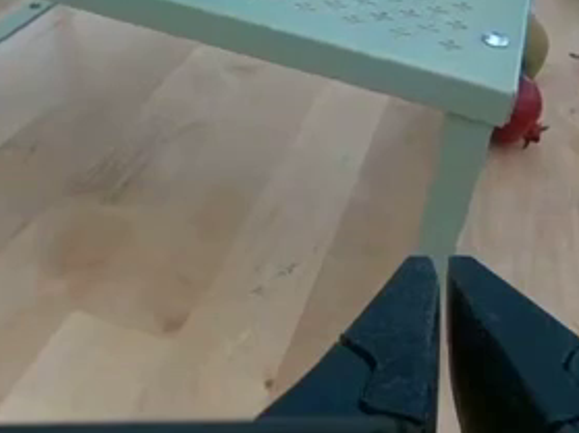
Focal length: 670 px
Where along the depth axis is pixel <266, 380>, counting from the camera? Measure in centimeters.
approximately 28.8 centimeters

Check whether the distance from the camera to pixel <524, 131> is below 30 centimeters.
no

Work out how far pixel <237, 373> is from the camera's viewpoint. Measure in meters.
approximately 0.290 meters

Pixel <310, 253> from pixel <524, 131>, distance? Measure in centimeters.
approximately 16.7 centimeters

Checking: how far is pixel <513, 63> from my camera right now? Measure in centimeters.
approximately 19.6 centimeters

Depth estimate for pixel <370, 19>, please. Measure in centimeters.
approximately 20.7 centimeters

